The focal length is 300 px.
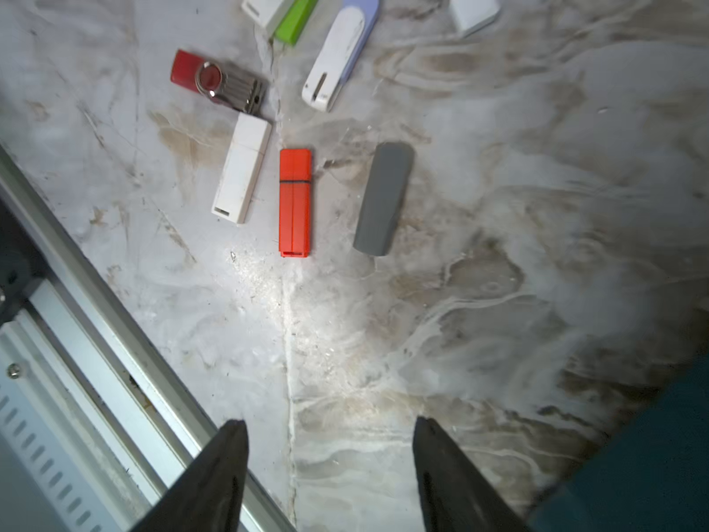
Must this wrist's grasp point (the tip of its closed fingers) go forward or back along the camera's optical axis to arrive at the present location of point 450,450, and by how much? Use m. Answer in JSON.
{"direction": "back", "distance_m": 0.017}

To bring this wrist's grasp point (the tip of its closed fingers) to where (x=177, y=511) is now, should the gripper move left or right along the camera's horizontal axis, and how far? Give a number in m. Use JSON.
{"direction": "left", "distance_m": 0.030}

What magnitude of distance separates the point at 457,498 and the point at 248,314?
0.460 ft

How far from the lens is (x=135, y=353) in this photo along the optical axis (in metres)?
0.186

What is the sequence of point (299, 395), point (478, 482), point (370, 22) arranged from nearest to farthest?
point (478, 482)
point (370, 22)
point (299, 395)

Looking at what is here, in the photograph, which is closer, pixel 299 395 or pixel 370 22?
pixel 370 22

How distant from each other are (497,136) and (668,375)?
13.4 centimetres

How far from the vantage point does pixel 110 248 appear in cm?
18.3

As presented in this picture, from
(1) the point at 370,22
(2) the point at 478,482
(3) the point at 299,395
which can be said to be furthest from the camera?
(3) the point at 299,395

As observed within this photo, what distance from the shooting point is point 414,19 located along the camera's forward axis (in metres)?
0.155

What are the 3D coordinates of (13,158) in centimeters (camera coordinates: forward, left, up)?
(18.7, 23.5, 6.9)

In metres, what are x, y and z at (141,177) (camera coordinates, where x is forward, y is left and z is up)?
(0.177, 0.134, 0.052)

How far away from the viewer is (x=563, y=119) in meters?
0.151

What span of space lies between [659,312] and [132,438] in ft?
1.014

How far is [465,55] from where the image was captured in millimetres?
153

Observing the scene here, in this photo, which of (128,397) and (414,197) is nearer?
(414,197)

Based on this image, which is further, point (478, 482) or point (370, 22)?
point (370, 22)

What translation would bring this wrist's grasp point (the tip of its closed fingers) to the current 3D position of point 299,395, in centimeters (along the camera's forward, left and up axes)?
(8.1, 2.6, -2.1)

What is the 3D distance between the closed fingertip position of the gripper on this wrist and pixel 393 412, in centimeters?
8.5

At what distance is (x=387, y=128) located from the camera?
0.525ft

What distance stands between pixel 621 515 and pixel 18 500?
37.0cm

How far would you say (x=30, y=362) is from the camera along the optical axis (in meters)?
0.194

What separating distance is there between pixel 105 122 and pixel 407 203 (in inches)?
7.66

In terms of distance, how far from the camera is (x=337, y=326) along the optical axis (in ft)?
0.559

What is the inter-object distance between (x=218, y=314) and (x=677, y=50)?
10.19 inches

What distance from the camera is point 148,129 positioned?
0.174 meters

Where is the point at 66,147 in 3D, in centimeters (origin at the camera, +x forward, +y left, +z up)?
(18.1, 19.0, 7.3)
